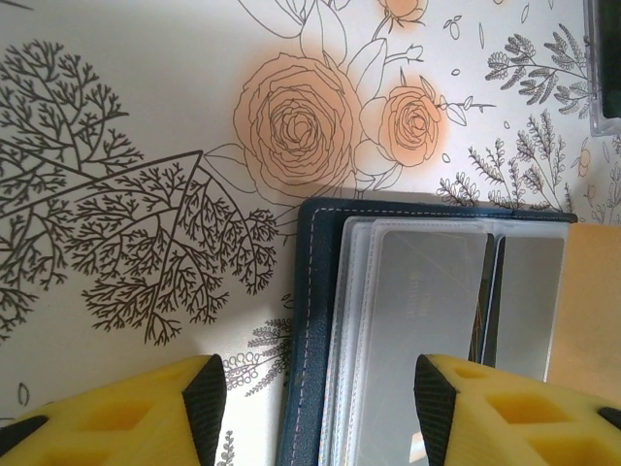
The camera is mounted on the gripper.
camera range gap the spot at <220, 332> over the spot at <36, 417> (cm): 3.8
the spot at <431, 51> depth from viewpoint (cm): 12.5
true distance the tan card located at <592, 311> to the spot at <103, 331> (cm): 19.6
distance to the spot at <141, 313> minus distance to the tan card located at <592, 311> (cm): -8.1
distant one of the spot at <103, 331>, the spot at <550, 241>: spot at <550, 241>
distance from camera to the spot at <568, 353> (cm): 17.8
